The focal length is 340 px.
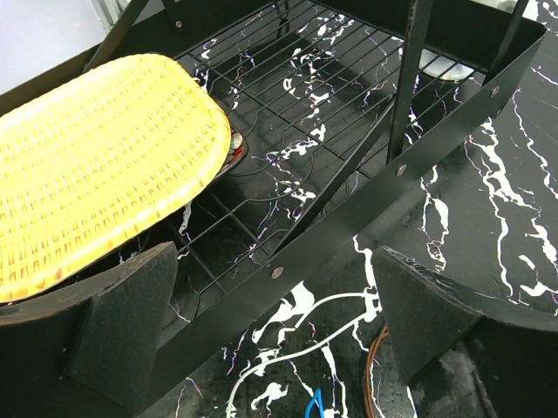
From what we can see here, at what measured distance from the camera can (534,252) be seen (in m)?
0.237

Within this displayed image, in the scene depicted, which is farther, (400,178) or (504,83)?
(504,83)

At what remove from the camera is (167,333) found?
0.221 meters

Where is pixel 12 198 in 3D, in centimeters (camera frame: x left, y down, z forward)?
(18.7, -1.0, 23.4)

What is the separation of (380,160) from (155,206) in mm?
186

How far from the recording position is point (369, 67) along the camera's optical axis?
35.7cm

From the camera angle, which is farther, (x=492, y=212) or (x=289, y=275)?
(x=492, y=212)

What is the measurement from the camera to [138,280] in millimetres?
106

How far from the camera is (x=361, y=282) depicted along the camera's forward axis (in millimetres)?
233

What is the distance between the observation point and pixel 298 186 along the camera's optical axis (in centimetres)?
27.8

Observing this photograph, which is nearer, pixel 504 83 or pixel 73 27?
pixel 504 83

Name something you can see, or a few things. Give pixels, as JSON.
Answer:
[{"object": "brown-orange cable", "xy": [367, 381]}, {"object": "pale cable", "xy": [344, 327]}]

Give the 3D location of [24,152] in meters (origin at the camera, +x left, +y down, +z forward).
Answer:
(0.201, -0.047, 0.264)

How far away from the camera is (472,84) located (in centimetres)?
33.3

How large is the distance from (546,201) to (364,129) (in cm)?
15.3

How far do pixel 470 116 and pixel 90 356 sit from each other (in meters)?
0.243

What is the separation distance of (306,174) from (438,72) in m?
0.168

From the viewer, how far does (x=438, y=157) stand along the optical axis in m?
0.229
